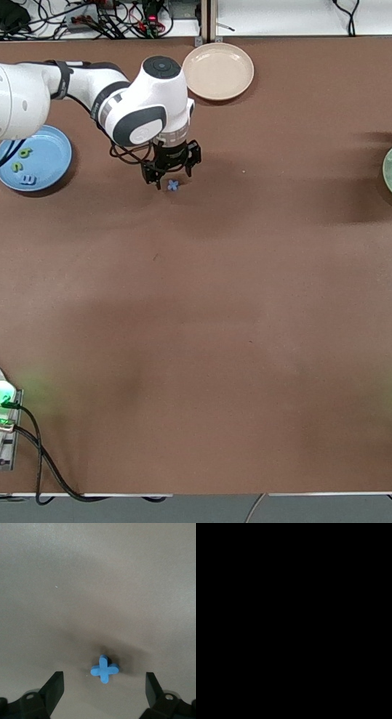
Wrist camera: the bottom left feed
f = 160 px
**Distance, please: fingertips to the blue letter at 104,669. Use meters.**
It measures 0.014 meters.

